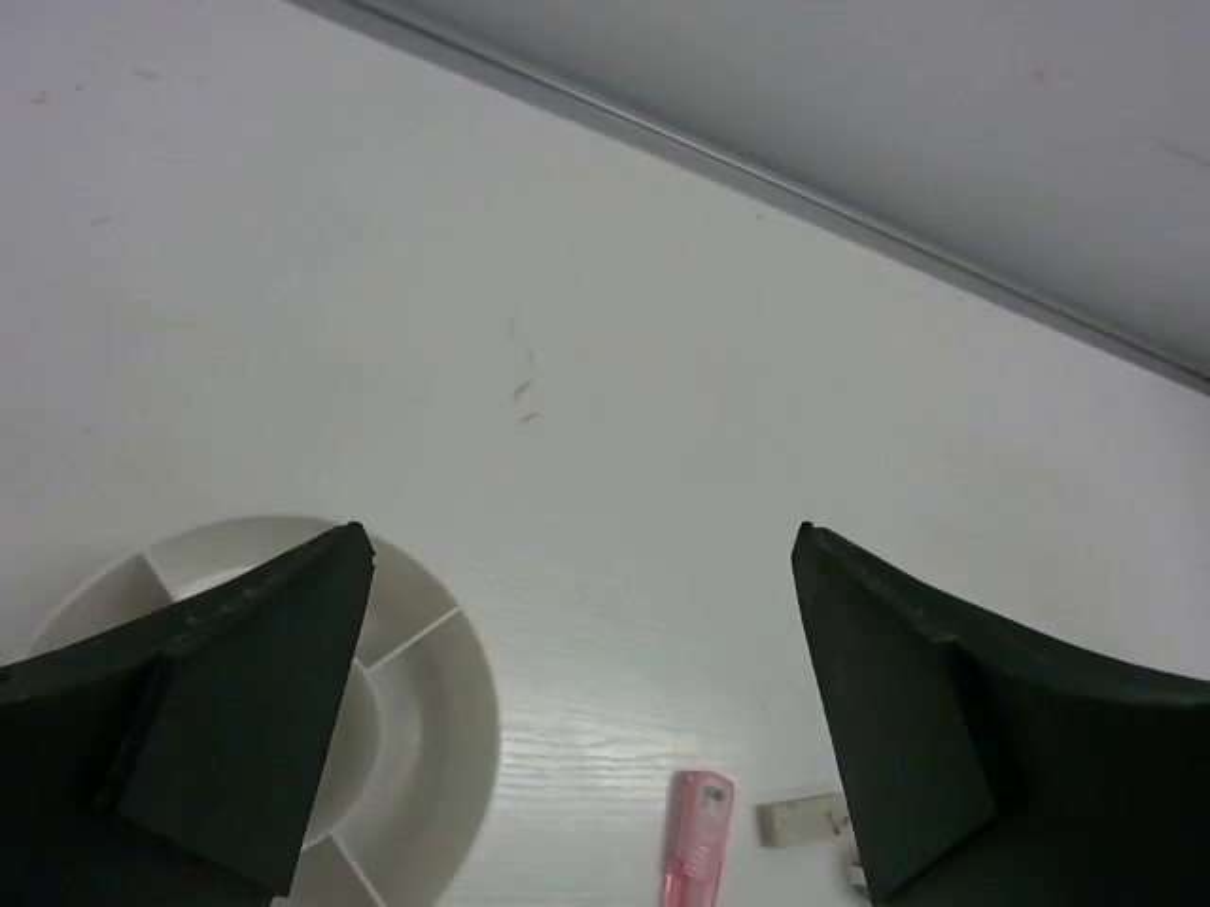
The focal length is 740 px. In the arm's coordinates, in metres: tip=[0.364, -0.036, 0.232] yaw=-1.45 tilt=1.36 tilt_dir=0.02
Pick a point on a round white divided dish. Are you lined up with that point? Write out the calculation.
Round white divided dish: pixel (413, 754)
Spot straight below the gripper: (388, 701)
Offset right in the image ≈ 0.014 m
Offset up in the image ≈ -0.022 m
Image right, in the arm's axes = (cos(yaw), sin(yaw)) = (cos(-1.45), sin(-1.45)) = (0.121, -0.993)
Image up, in the arm's axes = (-sin(yaw), cos(yaw)) = (0.993, 0.121)
Move = offset right × image right + offset up × image up = 0.014 × (0.121, -0.993) + (-0.022) × (0.993, 0.121) = (-0.020, -0.017) m
New position = tip + move = (0.364, -0.036) + (-0.020, -0.017) = (0.344, -0.053) m
Length of the move = √((-0.020)² + (-0.017)²) = 0.026 m
Lined up (within 0.02 m)? 0.026 ≥ 0.02, so no
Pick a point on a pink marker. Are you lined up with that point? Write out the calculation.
Pink marker: pixel (708, 794)
Spot straight below the gripper: (388, 701)
Offset right in the image ≈ 0.166 m
Offset up in the image ≈ -0.037 m
Image right, in the arm's axes = (cos(yaw), sin(yaw)) = (cos(-1.45), sin(-1.45)) = (0.121, -0.993)
Image up, in the arm's axes = (-sin(yaw), cos(yaw)) = (0.993, 0.121)
Move = offset right × image right + offset up × image up = 0.166 × (0.121, -0.993) + (-0.037) × (0.993, 0.121) = (-0.017, -0.169) m
New position = tip + move = (0.364, -0.036) + (-0.017, -0.169) = (0.347, -0.205) m
Length of the move = √((-0.017)² + (-0.169)²) = 0.170 m
Lined up (within 0.02 m)? 0.170 ≥ 0.02, so no
